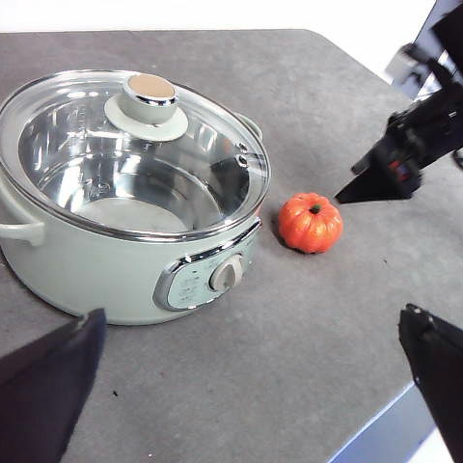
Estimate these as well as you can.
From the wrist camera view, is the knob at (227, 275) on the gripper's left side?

Yes

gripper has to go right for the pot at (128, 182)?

No

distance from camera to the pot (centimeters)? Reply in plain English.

I'd estimate 51.6 centimetres.

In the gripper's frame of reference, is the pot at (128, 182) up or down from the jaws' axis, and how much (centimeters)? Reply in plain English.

The up/down offset of the pot at (128, 182) from the tool axis, in the gripper frame, is 5.4 centimetres down.

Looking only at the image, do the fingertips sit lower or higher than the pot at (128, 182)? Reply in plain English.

The fingertips are lower in the image.

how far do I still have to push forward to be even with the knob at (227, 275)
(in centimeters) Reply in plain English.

About 24.8 centimetres, forward only.

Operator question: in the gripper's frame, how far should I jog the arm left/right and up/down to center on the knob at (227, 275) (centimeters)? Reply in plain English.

The gripper should go 2.6 centimetres to the left and 10.6 centimetres down.

